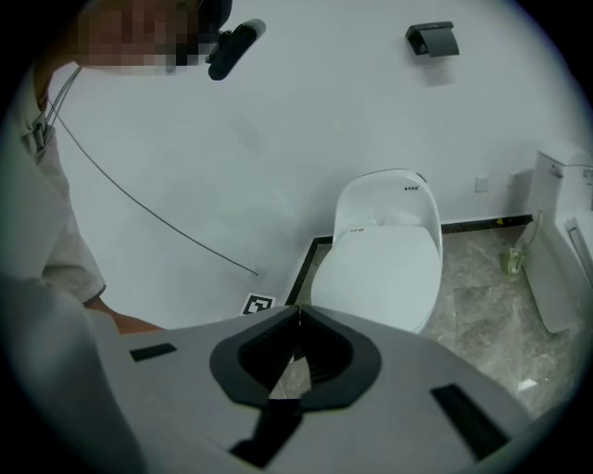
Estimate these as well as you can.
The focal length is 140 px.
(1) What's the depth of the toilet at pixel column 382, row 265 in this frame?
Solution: approx. 40.7 centimeters
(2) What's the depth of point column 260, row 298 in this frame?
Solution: approx. 28.9 centimeters
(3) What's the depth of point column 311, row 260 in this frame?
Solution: approx. 122.4 centimeters
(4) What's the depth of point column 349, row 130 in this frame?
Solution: approx. 55.7 centimeters
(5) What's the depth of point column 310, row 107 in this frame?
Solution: approx. 53.4 centimeters
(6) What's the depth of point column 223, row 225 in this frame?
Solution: approx. 67.4 centimeters
